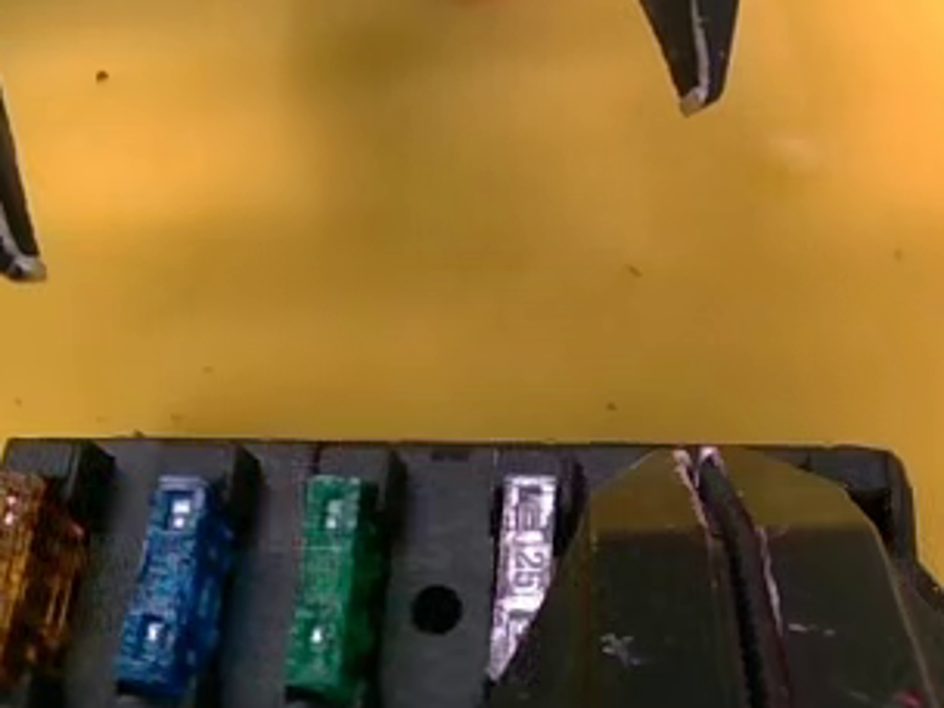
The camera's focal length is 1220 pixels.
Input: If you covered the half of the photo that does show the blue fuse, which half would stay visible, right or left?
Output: right
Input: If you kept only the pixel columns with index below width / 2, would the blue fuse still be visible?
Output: yes
